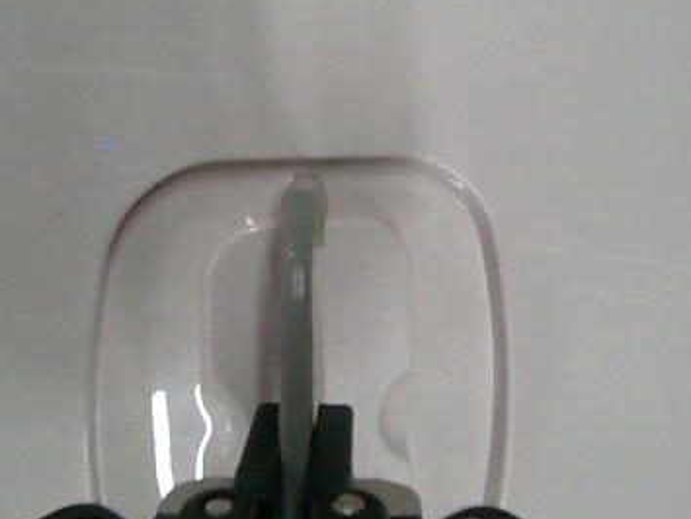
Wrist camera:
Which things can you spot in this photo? A black-jawed gripper, a slim grey-green rod-like piece, and a shiny pale rounded panel on a whitish surface.
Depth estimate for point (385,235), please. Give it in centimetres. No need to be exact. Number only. 17
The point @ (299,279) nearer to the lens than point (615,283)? yes
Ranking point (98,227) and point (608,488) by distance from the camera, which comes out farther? point (608,488)
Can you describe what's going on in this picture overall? A gripper with black jaws reaches in from the bottom edge, with a long grey-green rod-like piece running up the middle from between its jaws. Behind it is a glossy, pale panel with a raised rounded outline and a shallow recessed shape inside. The surrounding surface is plain and whitish, and the image is a little blurry.
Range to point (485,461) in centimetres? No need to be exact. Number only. 19
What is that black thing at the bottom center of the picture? It looks like the jaws of the gripper, mounted on a grey and black base.
